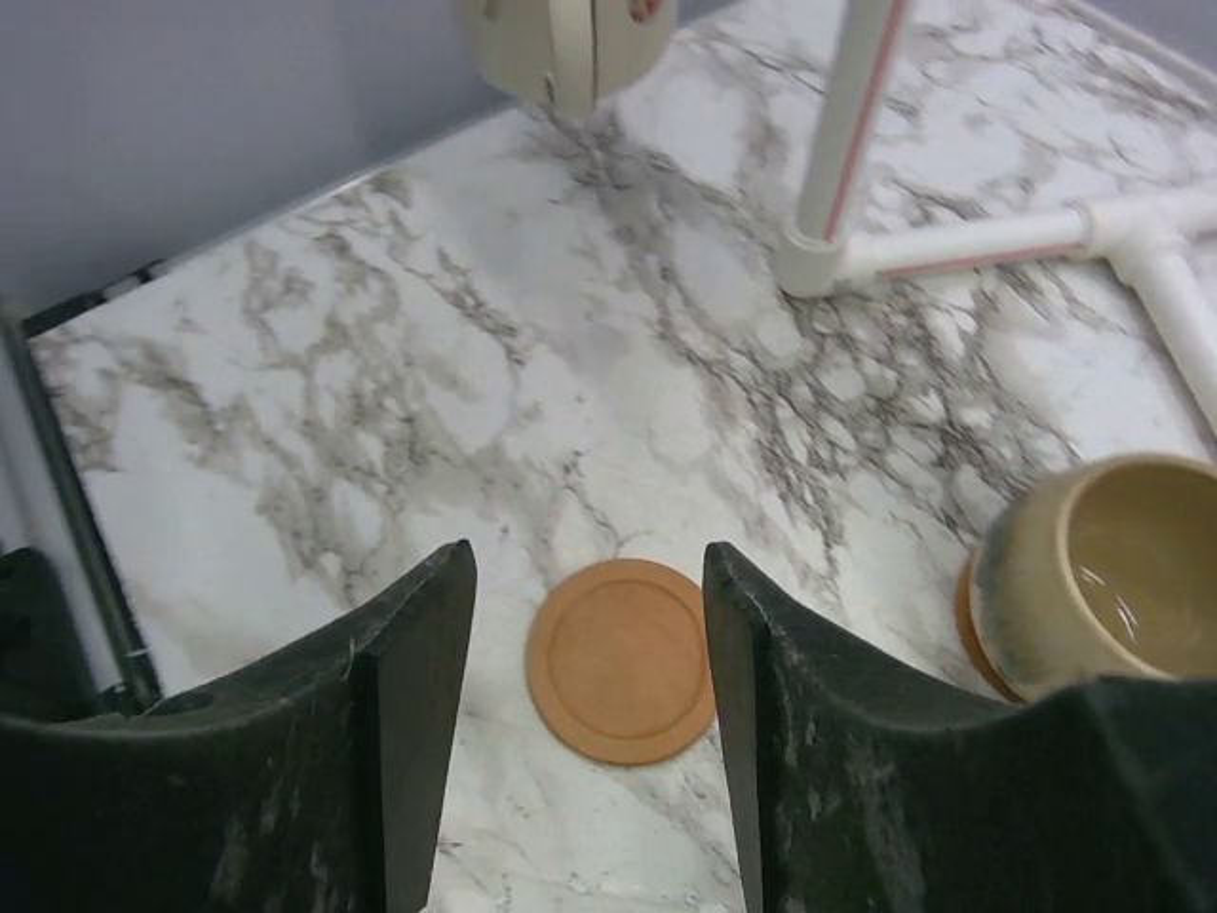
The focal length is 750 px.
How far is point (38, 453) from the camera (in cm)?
39.2
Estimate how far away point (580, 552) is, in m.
0.358
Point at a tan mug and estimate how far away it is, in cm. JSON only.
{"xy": [1109, 600], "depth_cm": 31.2}
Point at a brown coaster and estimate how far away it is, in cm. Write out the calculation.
Position in the image: (618, 664)
Edges: (605, 561), (629, 763)
Apparent span = √((629 - 605)² + (763 - 561)²) = 203 px
True span ≈ 8.8 cm
Distance = focal length · true span / apparent span = 750 · 8.8 / 203 = 32.5 cm
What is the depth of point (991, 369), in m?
0.395
